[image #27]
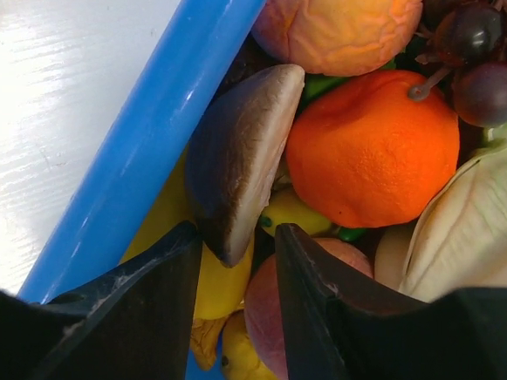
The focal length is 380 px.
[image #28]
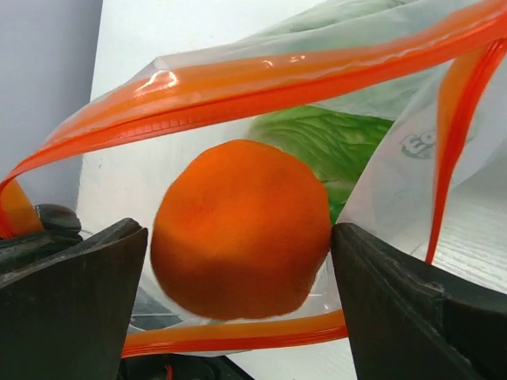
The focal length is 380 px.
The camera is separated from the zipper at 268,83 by 8.5 centimetres.
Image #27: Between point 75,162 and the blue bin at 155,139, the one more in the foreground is the blue bin at 155,139.
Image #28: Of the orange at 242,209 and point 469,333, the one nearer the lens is point 469,333.
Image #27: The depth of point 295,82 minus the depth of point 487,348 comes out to 8.1 centimetres.
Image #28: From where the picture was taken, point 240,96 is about 8.5 centimetres away.
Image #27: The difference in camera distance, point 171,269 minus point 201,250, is -5.0 centimetres.
